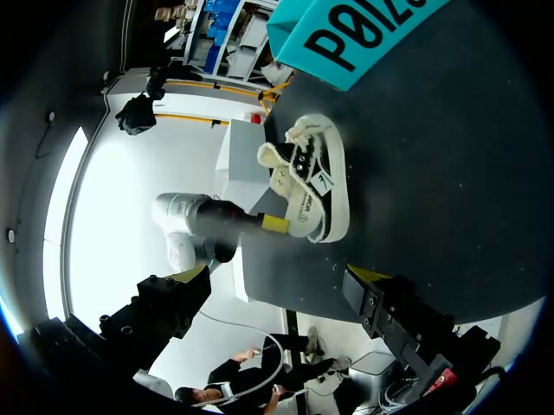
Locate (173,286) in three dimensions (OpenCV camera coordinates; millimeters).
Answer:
(-52, 40, 74)

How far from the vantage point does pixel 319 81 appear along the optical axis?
370 mm

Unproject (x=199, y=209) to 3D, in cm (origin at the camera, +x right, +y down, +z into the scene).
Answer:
(-15.6, 0.9, 34.2)

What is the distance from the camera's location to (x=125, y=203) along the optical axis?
1347mm

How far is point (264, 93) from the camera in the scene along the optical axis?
6.301 feet

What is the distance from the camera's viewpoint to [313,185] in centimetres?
28.2

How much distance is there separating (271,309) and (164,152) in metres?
2.018

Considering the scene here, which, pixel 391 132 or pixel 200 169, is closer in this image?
pixel 391 132

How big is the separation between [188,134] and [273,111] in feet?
5.433

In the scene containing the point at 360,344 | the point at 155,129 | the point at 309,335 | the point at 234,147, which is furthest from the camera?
the point at 155,129

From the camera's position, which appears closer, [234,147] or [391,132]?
[391,132]

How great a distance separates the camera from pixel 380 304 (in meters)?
0.060

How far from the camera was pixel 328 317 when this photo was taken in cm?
30.3

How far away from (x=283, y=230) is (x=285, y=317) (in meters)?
1.718

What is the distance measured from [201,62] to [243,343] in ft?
11.394

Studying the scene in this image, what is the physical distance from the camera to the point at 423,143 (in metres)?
0.168

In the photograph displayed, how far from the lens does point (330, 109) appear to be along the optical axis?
340 mm

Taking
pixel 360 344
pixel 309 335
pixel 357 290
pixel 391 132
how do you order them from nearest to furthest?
1. pixel 357 290
2. pixel 391 132
3. pixel 360 344
4. pixel 309 335

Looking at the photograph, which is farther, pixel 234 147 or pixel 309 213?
pixel 234 147

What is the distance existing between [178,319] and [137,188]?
6.399 ft

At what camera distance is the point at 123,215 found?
4.280 ft

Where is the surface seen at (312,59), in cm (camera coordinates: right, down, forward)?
(5.7, -23.8, 22.3)

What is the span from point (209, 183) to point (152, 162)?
0.697 m
